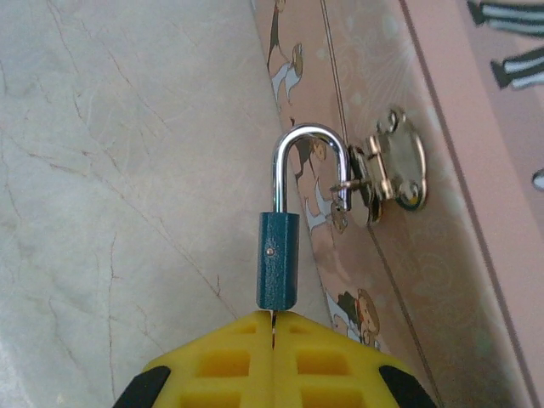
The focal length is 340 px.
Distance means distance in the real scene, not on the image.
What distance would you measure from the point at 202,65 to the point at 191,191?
0.059 metres

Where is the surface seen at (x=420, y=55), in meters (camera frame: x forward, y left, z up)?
(0.063, -0.029, 0.029)

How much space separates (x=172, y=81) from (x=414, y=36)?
0.108 metres

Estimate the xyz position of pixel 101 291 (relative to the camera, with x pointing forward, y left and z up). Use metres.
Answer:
(0.121, 0.061, -0.032)

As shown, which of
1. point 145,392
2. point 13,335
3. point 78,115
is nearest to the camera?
point 145,392

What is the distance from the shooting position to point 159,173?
0.442ft

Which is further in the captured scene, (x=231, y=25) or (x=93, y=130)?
(x=231, y=25)

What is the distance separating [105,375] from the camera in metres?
0.116

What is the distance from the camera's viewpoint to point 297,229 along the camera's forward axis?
0.282 feet

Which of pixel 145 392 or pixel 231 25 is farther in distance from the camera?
pixel 231 25

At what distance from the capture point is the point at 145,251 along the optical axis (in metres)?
0.128

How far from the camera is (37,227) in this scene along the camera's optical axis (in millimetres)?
121

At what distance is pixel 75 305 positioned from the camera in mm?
119

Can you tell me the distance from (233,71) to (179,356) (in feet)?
0.405

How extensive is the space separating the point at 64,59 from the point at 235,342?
13.4cm

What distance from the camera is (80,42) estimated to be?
13.9cm

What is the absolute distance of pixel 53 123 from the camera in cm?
13.0

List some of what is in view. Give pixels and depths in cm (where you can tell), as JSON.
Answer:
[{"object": "pink tin", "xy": [450, 281]}, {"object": "padlock", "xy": [280, 263], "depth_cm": 8.3}]
